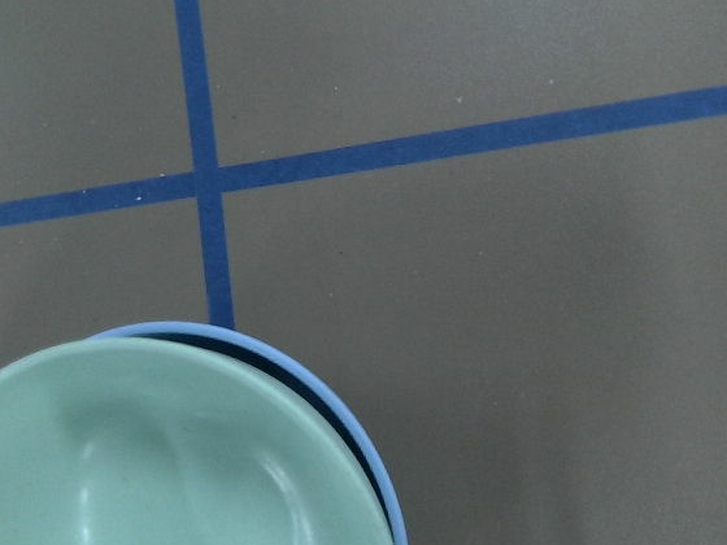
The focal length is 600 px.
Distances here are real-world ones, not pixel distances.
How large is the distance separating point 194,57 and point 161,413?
0.443 ft

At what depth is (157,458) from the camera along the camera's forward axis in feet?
0.63

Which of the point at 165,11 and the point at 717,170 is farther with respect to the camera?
the point at 165,11

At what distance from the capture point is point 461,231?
0.21 m

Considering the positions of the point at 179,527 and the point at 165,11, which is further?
the point at 165,11

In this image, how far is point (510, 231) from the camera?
0.21 metres

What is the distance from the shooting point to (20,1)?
241 millimetres

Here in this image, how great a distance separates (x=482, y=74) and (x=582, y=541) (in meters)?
0.17

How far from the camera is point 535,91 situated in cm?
21.4

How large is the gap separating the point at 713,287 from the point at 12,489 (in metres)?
0.23

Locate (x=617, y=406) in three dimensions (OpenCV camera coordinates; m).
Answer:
(0.085, 0.045, 0.204)

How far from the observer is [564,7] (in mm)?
214

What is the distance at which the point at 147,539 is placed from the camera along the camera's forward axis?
19.4 cm

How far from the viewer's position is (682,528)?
200 mm

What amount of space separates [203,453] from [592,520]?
13.1 cm

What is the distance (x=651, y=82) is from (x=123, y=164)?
0.20 m

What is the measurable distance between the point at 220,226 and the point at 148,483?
0.307ft

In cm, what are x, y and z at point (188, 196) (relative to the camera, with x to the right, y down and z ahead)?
(-6.7, -2.9, 22.7)

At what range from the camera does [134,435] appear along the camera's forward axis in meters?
0.19

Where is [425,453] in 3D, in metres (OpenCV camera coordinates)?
(0.022, 0.064, 0.211)
